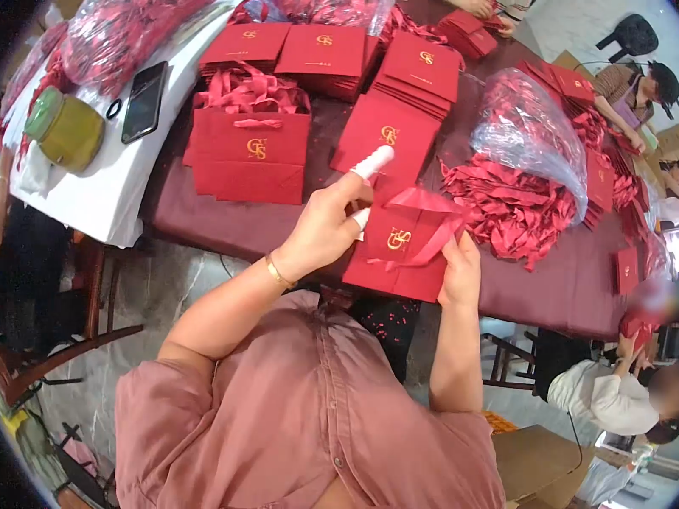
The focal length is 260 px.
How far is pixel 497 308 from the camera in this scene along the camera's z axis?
0.42 meters

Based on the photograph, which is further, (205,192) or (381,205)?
(205,192)

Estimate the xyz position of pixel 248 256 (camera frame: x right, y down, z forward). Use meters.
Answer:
(-0.147, 0.003, 0.404)

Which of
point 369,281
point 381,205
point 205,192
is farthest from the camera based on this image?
point 205,192

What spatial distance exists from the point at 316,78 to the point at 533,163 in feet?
1.38

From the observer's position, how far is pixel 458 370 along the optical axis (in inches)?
12.31

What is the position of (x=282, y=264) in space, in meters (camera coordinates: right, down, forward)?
(-0.059, 0.010, 0.265)

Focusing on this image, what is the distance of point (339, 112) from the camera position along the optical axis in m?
0.38

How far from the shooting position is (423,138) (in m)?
0.39

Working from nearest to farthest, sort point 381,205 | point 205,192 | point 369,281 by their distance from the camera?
point 381,205 → point 369,281 → point 205,192

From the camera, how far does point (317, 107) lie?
39.1cm

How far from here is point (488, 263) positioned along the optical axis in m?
0.43

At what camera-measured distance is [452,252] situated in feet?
0.98

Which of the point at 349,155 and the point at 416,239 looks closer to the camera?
the point at 416,239

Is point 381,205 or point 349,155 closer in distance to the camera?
point 381,205

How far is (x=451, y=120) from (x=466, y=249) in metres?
0.32

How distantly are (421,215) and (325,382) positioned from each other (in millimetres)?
229

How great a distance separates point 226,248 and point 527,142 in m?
0.56

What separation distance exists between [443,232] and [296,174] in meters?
0.21

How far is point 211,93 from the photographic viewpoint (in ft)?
0.96

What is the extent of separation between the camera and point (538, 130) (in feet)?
1.12

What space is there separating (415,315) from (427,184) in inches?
12.83

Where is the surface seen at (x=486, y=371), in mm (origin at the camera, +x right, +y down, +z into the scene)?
(833, 680, 1214)
